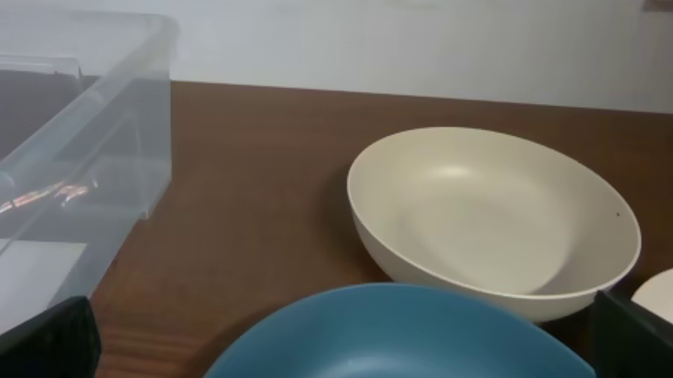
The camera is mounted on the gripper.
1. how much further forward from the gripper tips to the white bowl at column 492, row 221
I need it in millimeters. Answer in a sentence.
Along where the gripper points, the separation between its tips and the white bowl at column 492, row 221 is 268 millimeters.
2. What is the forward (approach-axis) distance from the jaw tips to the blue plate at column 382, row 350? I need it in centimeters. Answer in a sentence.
Ignoring sideways offset, the blue plate at column 382, row 350 is ahead of the fingertips along the approach axis by 12.6 centimeters.
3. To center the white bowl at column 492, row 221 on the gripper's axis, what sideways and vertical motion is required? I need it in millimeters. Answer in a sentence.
To center the white bowl at column 492, row 221 on the tool axis, the gripper moves 130 millimeters to the right and 154 millimeters down.
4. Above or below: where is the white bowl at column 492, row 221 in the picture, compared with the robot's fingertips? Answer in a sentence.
In the picture, the white bowl at column 492, row 221 is above the robot's fingertips.
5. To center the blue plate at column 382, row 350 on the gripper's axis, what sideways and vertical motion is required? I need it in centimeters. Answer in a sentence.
In the gripper frame, pointing the fingers straight at the blue plate at column 382, row 350 calls for a shift of 2.7 centimeters to the right and 14.3 centimeters down.
